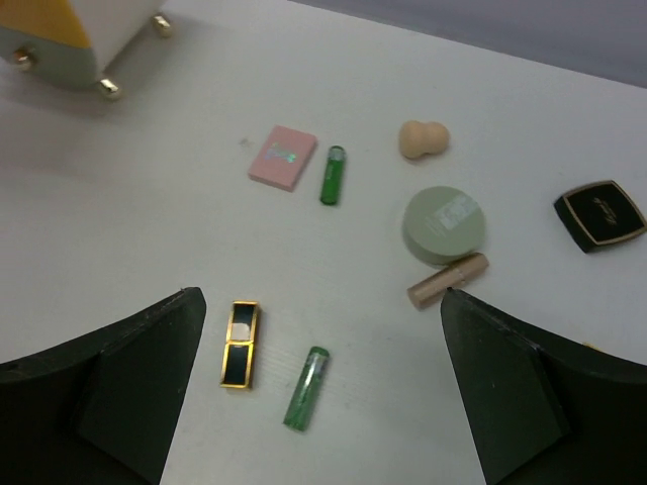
- Determine if the end effector, advanced 2 inches along its pointing direction, would still be short of the green tube at (304, 398).
- no
- Suppose you drive the end effector forward by 20 inches. Would you still come up short of the pink square?
- no
- Looking down from my wrist, is the green tube at (304, 398) off to my left?
- yes
